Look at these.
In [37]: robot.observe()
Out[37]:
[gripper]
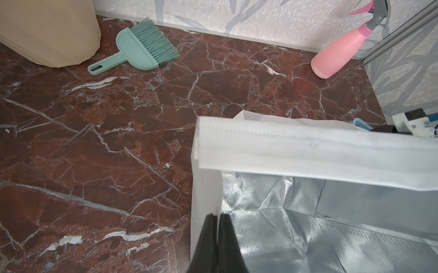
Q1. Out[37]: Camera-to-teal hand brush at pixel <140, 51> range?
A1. The camera is 37.3 centimeters from the teal hand brush at pixel <140, 51>.

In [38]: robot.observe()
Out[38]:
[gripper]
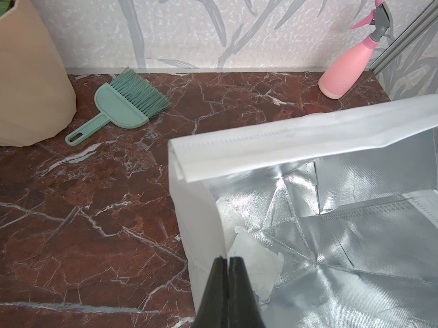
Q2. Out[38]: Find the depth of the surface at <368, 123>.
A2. Roughly 11.2 centimeters from the viewpoint.

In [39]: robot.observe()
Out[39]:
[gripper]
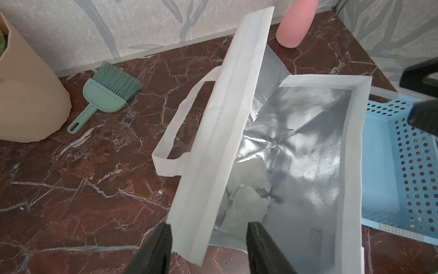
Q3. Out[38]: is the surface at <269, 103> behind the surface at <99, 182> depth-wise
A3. yes

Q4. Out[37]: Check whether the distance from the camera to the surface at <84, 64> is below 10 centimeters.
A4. no

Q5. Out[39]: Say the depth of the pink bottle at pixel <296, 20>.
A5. Somewhere near 49.1 centimeters.

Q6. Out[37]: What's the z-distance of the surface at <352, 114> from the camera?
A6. Roughly 51.0 centimeters from the viewpoint.

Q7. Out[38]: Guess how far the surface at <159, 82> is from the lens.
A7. 44.3 centimeters.

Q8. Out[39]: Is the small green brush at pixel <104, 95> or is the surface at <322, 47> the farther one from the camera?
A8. That would be the surface at <322, 47>.

